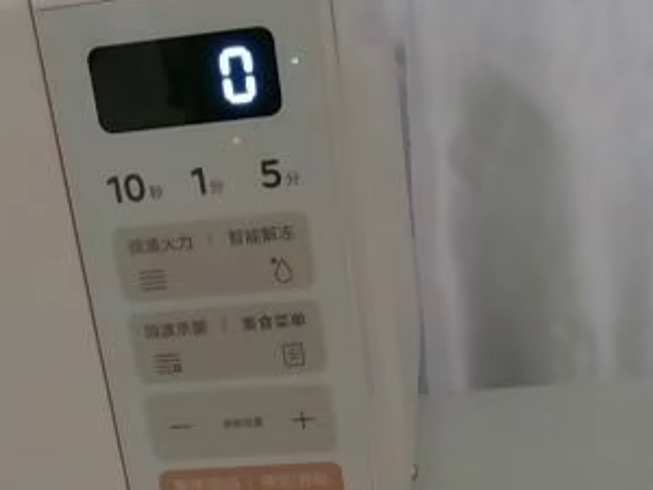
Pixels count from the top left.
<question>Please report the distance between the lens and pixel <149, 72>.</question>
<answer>The camera is 9.3in from pixel <149, 72>.</answer>
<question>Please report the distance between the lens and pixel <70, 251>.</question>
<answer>The camera is 10.0in from pixel <70, 251>.</answer>
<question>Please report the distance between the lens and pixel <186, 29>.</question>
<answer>The camera is 9.2in from pixel <186, 29>.</answer>
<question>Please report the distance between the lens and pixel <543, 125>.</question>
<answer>The camera is 22.5in from pixel <543, 125>.</answer>
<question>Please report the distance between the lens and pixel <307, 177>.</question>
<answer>The camera is 9.5in from pixel <307, 177>.</answer>
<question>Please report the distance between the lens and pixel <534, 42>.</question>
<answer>The camera is 22.0in from pixel <534, 42>.</answer>
